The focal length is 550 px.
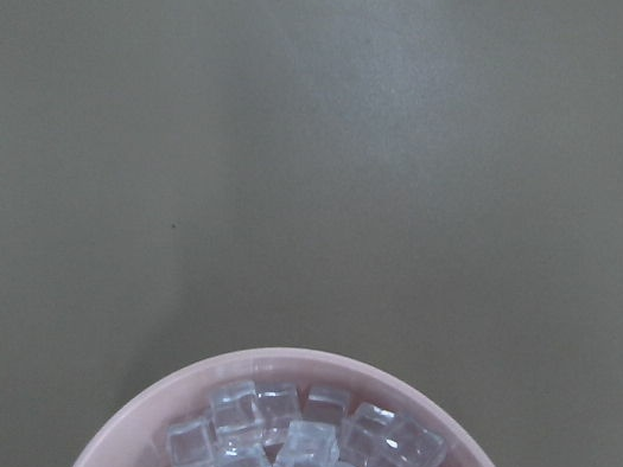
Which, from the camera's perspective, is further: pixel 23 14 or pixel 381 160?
pixel 23 14

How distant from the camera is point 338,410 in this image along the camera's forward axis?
0.26 metres

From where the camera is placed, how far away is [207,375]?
0.776ft

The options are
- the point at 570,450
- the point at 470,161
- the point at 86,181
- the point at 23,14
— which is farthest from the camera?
the point at 23,14

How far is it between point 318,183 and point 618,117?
0.593 ft

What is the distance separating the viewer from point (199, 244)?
344mm

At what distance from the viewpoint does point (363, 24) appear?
1.185 feet

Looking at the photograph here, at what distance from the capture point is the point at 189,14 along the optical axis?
383mm

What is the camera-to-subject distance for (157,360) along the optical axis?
332 mm

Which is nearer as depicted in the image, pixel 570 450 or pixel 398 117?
pixel 570 450

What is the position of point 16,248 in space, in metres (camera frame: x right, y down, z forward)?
(-0.195, 0.010, 0.364)

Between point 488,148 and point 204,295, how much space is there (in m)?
0.19

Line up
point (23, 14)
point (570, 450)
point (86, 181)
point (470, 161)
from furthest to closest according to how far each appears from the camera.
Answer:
point (23, 14) → point (86, 181) → point (470, 161) → point (570, 450)

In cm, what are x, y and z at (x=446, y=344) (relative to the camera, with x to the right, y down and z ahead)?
(7.6, 6.3, 30.8)

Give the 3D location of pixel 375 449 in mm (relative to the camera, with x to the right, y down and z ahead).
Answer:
(29, 100, 250)

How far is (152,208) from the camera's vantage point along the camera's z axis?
35.5cm

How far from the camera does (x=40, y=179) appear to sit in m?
0.37

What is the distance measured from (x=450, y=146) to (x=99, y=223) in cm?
22.8

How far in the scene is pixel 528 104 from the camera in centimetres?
33.2

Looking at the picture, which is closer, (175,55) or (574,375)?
(574,375)

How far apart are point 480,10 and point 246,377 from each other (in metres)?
0.27

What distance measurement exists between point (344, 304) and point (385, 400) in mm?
94

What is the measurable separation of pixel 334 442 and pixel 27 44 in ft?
1.15
